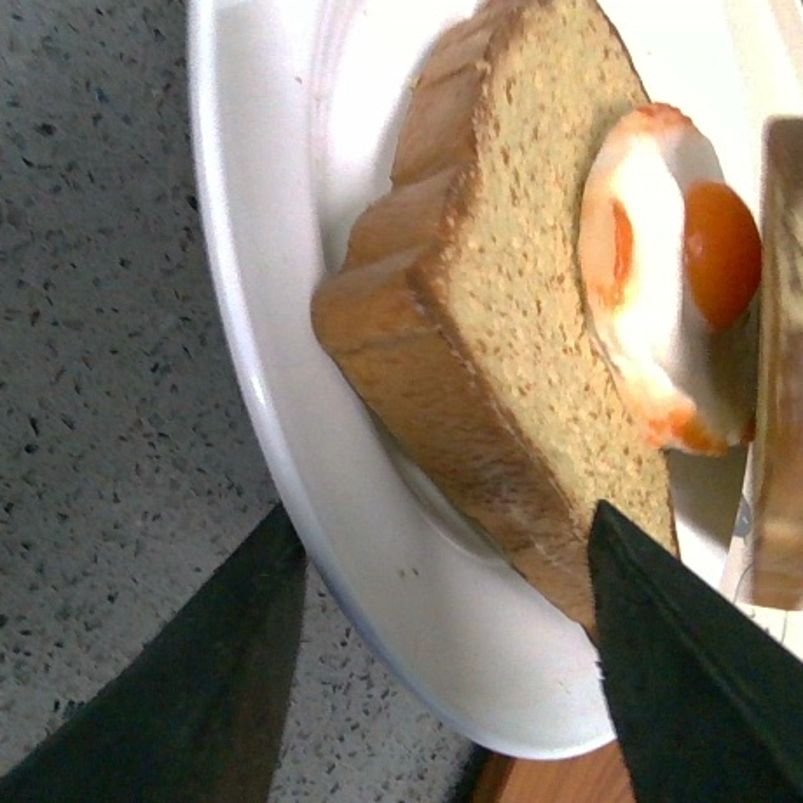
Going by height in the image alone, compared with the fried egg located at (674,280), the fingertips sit lower.
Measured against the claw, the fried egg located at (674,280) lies right.
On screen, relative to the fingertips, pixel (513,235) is higher.
